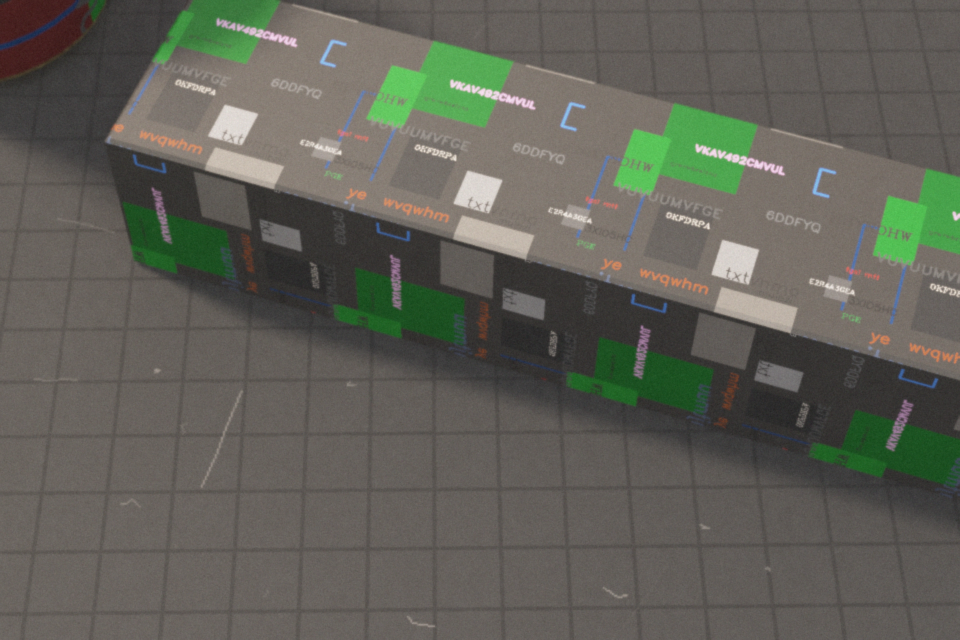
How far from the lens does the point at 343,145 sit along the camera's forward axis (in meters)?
0.350

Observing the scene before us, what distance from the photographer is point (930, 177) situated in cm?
34.7

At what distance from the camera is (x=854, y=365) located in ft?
1.080

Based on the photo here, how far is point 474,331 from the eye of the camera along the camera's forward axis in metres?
0.362

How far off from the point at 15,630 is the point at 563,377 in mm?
119

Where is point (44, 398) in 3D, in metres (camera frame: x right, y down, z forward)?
(-0.090, 0.016, 0.365)

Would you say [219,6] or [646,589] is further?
[219,6]

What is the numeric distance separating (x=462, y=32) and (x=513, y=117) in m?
0.076

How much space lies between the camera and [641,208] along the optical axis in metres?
0.342

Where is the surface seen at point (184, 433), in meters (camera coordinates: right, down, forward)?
(-0.060, 0.023, 0.361)

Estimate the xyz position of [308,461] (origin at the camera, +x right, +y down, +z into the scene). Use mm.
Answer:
(-35, 29, 358)

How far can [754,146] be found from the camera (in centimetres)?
35.1

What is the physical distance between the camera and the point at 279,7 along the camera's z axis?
37.0 cm

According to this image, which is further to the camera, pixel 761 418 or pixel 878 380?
pixel 761 418

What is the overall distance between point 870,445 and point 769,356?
31 mm

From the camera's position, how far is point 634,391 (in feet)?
1.184

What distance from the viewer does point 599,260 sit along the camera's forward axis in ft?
1.099

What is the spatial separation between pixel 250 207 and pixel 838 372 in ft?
0.392

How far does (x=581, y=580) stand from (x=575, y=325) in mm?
50

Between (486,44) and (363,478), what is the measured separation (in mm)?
121
